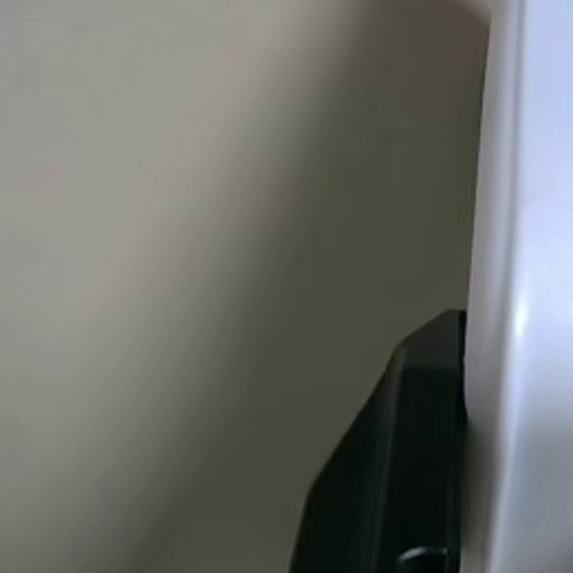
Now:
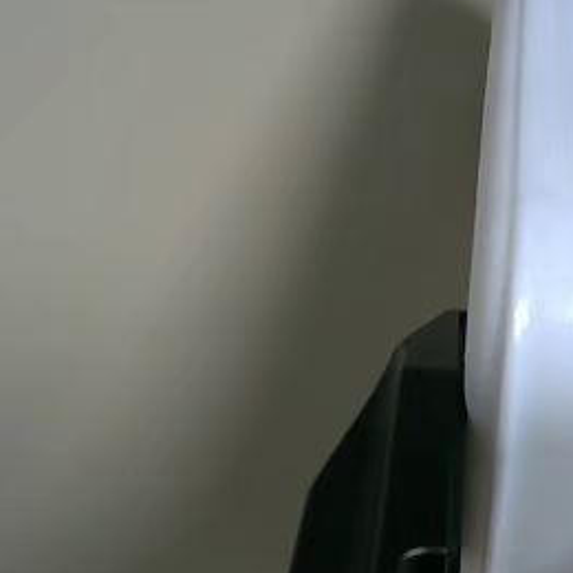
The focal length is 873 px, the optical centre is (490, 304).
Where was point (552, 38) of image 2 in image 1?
moved
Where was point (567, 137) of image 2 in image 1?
moved
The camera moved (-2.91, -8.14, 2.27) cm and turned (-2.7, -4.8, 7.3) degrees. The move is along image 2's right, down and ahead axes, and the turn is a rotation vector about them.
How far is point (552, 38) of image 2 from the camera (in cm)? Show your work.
Match in image 1: it moved, so can't triangulate
Depth by eye ~ 12.1 cm
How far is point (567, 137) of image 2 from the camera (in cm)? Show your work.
Match in image 1: it moved, so can't triangulate
Depth by eye ~ 10.7 cm
